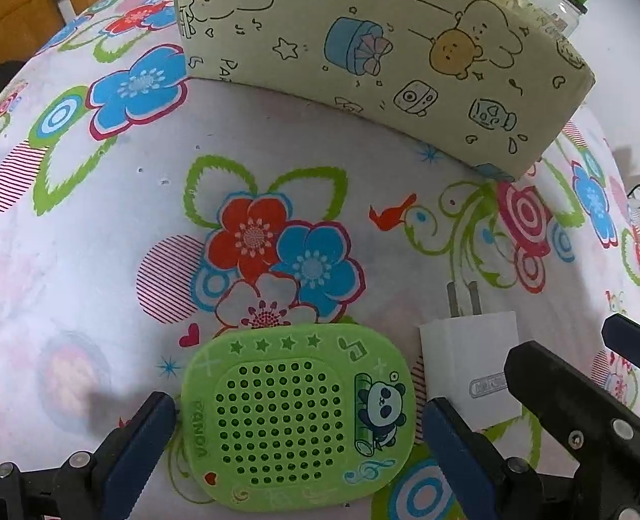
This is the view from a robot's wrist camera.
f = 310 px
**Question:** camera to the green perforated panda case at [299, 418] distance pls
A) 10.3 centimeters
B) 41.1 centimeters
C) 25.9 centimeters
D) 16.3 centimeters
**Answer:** A

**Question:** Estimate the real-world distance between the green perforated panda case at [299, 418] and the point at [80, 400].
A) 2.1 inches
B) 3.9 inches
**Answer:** B

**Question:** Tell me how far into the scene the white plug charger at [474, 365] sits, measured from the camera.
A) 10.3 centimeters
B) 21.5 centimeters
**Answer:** A

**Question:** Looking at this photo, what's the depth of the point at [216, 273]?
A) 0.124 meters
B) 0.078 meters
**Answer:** A

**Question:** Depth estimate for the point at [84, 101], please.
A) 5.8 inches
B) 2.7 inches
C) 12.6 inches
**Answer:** A

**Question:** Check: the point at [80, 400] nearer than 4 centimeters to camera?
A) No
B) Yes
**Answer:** A

